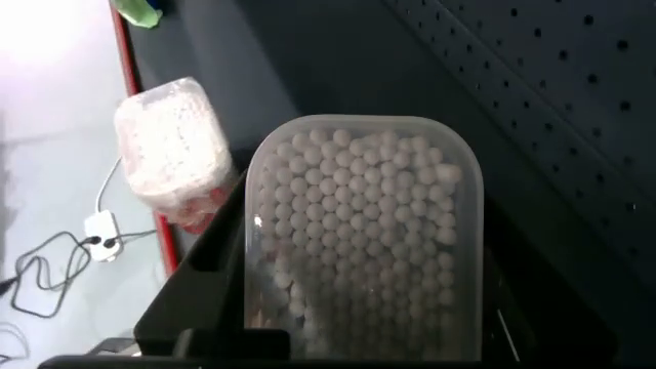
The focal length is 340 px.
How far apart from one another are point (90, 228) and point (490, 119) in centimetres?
137.2

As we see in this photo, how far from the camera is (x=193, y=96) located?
0.770 feet

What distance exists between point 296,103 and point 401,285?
276mm

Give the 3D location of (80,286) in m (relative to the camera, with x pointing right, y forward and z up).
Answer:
(-0.830, 1.130, -0.342)

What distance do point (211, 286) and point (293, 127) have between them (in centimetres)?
4.7

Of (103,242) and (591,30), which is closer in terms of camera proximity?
(591,30)

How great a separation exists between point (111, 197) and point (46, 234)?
0.802ft

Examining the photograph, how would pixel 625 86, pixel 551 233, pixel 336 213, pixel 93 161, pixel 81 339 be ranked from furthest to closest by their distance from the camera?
pixel 93 161 > pixel 81 339 > pixel 551 233 > pixel 625 86 > pixel 336 213

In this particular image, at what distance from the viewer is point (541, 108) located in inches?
9.89

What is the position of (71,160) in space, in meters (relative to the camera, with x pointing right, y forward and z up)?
(-1.029, 1.350, 0.098)

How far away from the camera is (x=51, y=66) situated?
61.37 inches

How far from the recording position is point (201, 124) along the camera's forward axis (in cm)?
22.3

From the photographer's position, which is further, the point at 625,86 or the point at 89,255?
the point at 89,255

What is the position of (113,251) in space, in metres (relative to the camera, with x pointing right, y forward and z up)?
(-0.746, 1.173, -0.233)

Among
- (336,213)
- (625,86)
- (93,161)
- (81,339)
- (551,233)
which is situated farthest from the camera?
(93,161)

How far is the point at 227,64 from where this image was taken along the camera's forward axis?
372 mm

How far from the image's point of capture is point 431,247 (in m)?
0.093

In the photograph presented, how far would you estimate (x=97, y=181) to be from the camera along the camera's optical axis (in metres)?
1.302

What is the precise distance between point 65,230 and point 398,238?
149.3cm

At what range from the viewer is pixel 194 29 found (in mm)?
405

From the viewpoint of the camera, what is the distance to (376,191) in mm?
94

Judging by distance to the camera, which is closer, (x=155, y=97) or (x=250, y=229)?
(x=250, y=229)

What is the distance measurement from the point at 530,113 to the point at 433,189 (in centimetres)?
21.9
